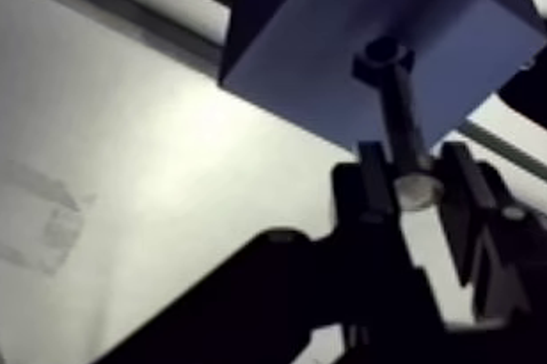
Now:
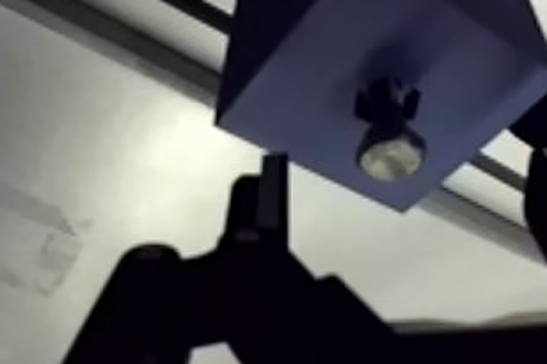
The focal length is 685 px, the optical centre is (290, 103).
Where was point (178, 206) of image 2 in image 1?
[180, 179]
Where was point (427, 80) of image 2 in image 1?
[421, 42]
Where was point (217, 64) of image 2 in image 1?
[220, 37]
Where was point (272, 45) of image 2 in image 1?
[273, 8]
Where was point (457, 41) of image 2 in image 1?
[449, 3]
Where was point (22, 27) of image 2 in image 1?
[29, 2]
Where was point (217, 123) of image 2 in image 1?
[220, 87]
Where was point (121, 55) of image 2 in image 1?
[126, 29]
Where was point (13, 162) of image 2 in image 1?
[18, 137]
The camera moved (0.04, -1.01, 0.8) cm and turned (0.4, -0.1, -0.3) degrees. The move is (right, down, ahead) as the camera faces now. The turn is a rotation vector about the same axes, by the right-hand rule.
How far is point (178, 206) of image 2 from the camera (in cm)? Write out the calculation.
Match in image 1: (180, 179)
Lens distortion: small
Corrected for the turn = (180, 179) rotated by (-0.4, 0.1, 0.3) degrees = (181, 183)
Shift in y = 183 - 206 = -23 px
Pixels from centre = 183 - 103 = 80 px
Depth = (focal length * move down - pixels from centre * move ahead) / shift = (685 * (-1.01) - 80 * 0.8) / (-23) = (-691.85 - 64) / (-23) = -755.85 / (-23) = 32.9 cm
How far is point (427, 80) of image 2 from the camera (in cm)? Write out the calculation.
Match in image 1: (421, 42)
Lens distortion: small
Corrected for the turn = (421, 42) rotated by (-0.4, 0.1, 0.3) degrees = (422, 47)
Shift in y = 47 - 80 = -33 px
Pixels from centre = 47 - 103 = -56 px
Depth = (focal length * move down - pixels from centre * move ahead) / shift = (685 * (-1.01) - (-56) * 0.8) / (-33) = (-691.85 - (-44.8)) / (-33) = -647.05 / (-33) = 19.6 cm
